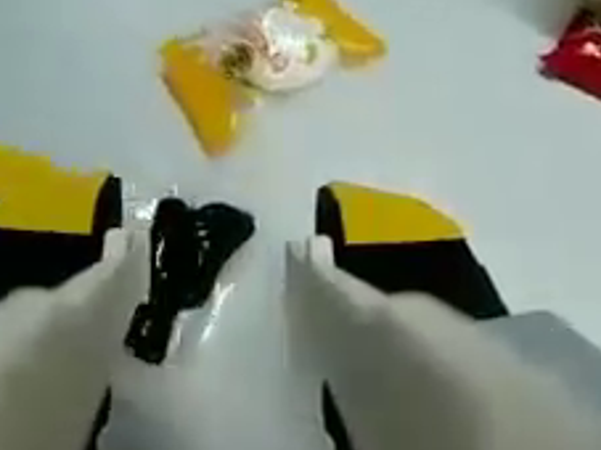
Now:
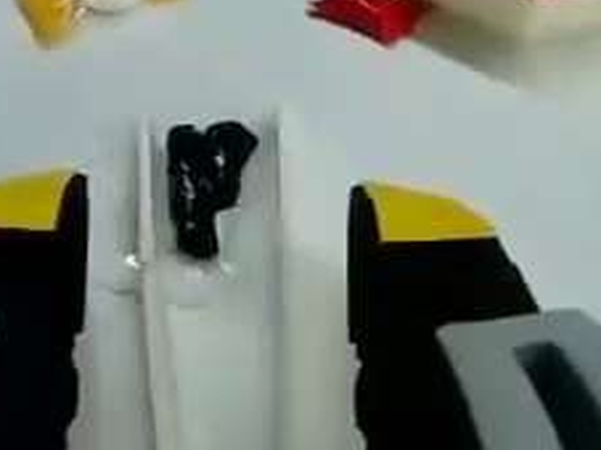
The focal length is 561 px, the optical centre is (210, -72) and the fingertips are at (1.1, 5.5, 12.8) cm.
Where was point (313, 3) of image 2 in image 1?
[543, 57]
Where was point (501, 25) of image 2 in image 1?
out of view
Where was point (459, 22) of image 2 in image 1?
out of view
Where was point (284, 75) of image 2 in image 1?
[531, 179]
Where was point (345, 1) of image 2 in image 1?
[586, 57]
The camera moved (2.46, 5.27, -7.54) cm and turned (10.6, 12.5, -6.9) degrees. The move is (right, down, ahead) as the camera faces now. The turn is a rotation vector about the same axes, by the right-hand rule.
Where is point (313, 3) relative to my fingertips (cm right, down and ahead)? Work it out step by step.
In image 1: (543, 57)
Lens distortion: too large to triangulate
Depth ≈ 24.7 cm
Right of the camera = (x - centre x) × depth / focal length = (313 - 210) × 24.7 / 561 = 4.5 cm
Down from the camera = (y - centre y) × depth / focal length = (3 - (-72)) × 24.7 / 561 = 3.3 cm
Offset = (right, down, depth) - fingertips = (4.5, 3.3, 24.7) - (1.1, 5.5, 12.8) = (3.4, -2.2, 11.9) cm
Would the fingertips close on that exact spot? no
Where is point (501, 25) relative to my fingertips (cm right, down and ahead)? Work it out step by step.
In image 1: out of view, so can't triangulate
Depth ≈ 20.0 cm
Right of the camera ≈ 11.6 cm
Down from the camera ≈ 3.8 cm
Offset = (right, down, depth) - fingertips = (11.6, 3.8, 20.0) - (1.1, 5.5, 12.8) = (10.5, -1.7, 7.2) cm
Would the fingertips close on that exact spot? no
